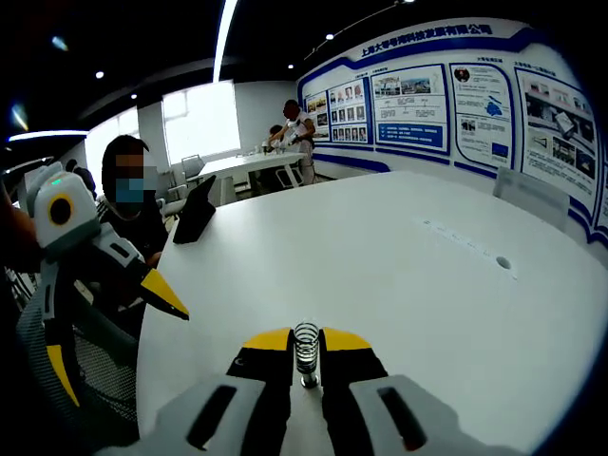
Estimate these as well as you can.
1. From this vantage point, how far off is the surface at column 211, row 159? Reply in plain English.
About 3.77 metres from the camera.
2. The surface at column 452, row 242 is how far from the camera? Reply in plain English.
Its depth is about 0.33 metres.
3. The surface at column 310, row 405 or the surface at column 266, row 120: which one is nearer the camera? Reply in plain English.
The surface at column 310, row 405 is the nearer one.
